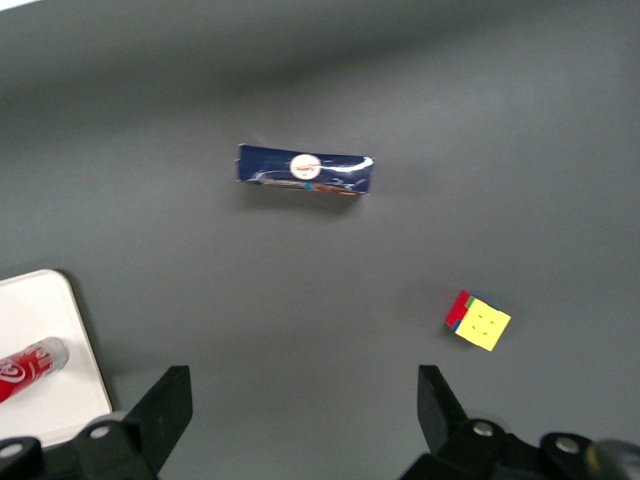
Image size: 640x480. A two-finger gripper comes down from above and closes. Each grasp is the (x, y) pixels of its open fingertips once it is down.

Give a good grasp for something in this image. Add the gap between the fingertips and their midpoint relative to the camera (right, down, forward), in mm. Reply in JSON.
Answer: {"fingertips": [[470, 288], [477, 346]], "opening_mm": 88, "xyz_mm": [215, 112, 556]}

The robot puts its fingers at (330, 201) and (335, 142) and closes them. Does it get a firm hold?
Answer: Yes

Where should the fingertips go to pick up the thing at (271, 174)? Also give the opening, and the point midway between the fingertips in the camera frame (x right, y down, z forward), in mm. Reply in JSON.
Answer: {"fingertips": [[304, 192], [308, 146]], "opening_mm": 55, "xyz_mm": [-23, -86, 469]}

